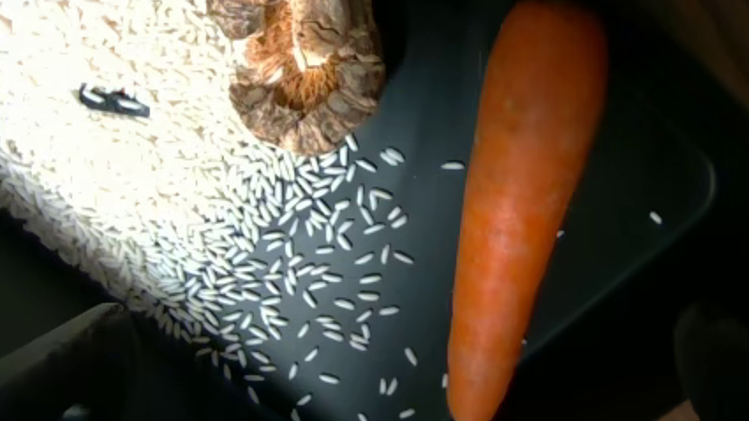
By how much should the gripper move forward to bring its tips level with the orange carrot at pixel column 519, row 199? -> 2.0 in.
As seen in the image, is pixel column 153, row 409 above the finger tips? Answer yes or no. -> No.
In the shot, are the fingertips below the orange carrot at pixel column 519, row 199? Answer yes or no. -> Yes.
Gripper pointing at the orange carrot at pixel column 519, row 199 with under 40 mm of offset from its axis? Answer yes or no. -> Yes
